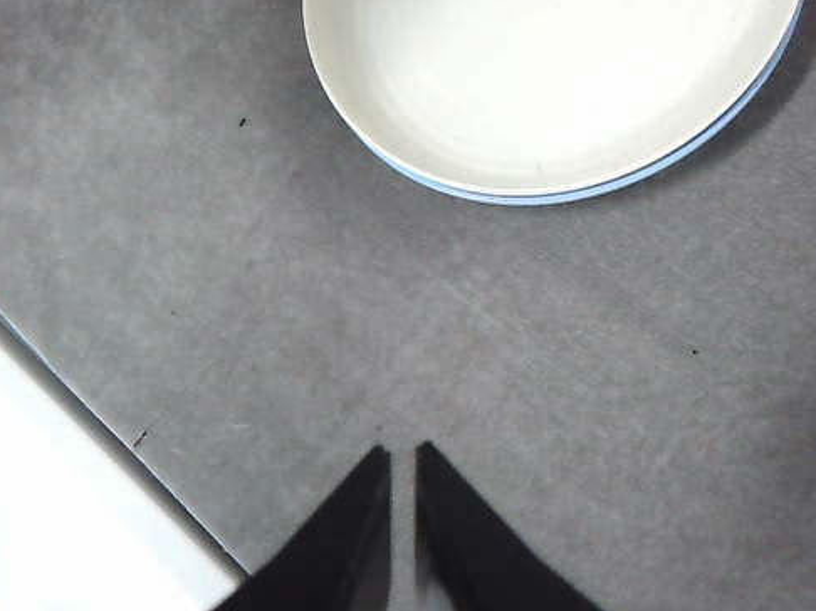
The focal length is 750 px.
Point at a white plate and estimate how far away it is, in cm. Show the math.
Position in the image: (523, 42)
Endpoints: (309, 44), (783, 44)
Apparent size = 783 - 309 = 474 px
Real size ≈ 19.1 cm
Distance from the camera = focal length · real size / apparent size = 750 · 19.1 / 474 = 30.2 cm
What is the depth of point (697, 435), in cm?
27.6
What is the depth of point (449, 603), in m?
0.088
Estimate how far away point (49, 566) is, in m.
0.339
